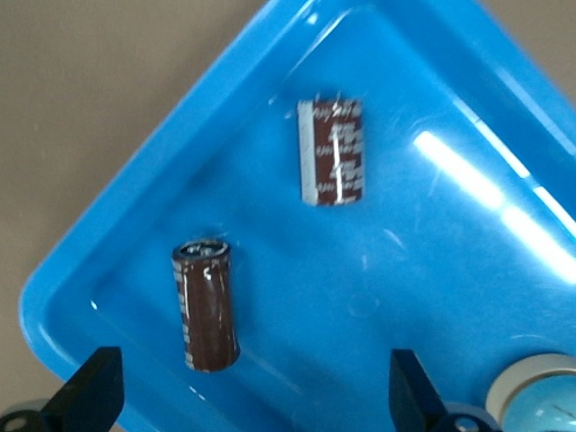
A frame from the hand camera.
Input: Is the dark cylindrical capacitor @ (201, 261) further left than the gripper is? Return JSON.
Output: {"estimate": true}
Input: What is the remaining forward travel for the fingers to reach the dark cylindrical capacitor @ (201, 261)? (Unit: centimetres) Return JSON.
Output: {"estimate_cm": 5.4}
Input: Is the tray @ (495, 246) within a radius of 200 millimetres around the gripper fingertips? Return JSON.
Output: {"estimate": true}
